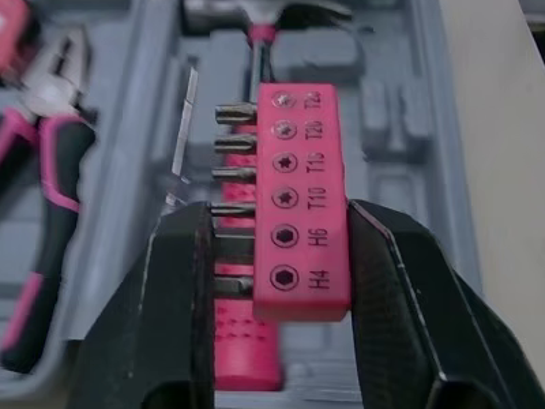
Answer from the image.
Input: Which is further off, pixel column 525, row 314 or pixel column 504, row 132? Answer in a sentence.
Output: Ranking pixel column 525, row 314 and pixel column 504, row 132 by depth, the farther comes out as pixel column 504, row 132.
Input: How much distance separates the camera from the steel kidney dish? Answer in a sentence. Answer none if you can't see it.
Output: none
Input: What's the distance to pixel column 183, row 112 from the camera position? Answer in a sentence.
Output: The distance from the camera to pixel column 183, row 112 is 21.7 centimetres.
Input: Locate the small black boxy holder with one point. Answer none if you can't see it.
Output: none
